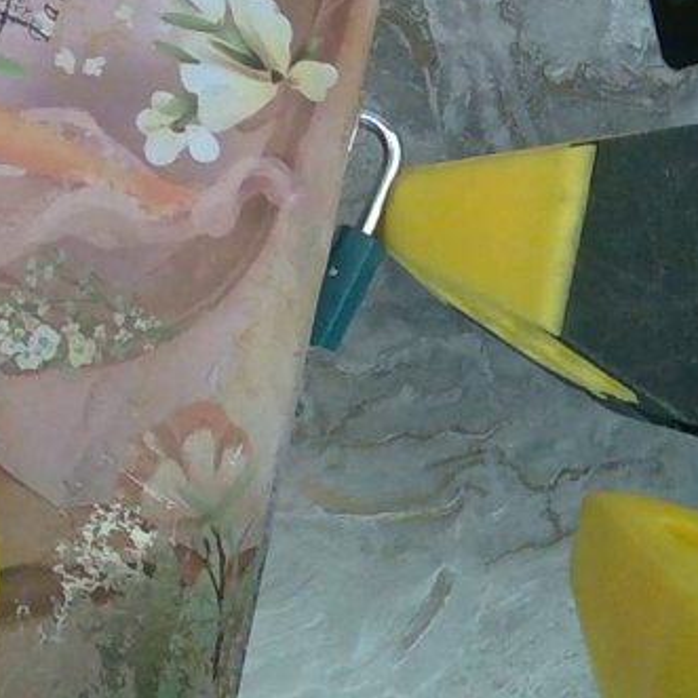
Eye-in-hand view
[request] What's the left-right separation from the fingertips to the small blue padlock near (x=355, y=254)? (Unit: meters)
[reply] right: 0.015
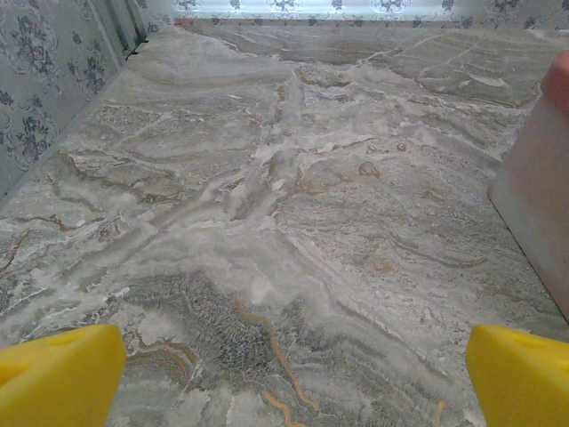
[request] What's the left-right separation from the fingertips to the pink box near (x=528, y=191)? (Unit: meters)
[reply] right: 0.122
